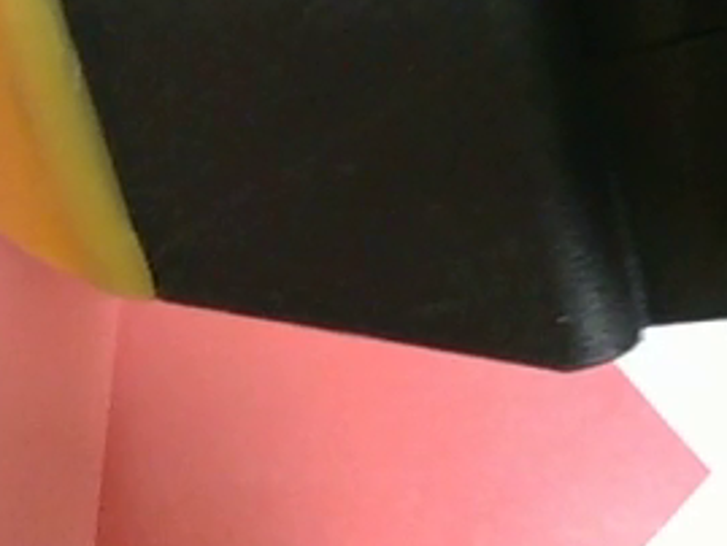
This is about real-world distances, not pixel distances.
Query: need distance the spot at pixel x=695, y=366 to the spot at pixel x=33, y=444
Result: approximately 9.7 centimetres
Query: Distance of the spot at pixel x=385, y=295 from the lens?
Result: approximately 7.5 centimetres
Query: am i right that the spot at pixel x=33, y=444 is further from camera than the spot at pixel x=504, y=158
Result: yes
Query: Determine whether the spot at pixel x=633, y=77 is located at a distance greater than 3 centimetres from the camera.
Result: yes
Query: Which one is more in the foreground, the spot at pixel x=695, y=366 or the spot at pixel x=639, y=60?
Result: the spot at pixel x=639, y=60
Query: Can you tell how far the spot at pixel x=552, y=363 is from the camera?
Result: approximately 7.4 centimetres
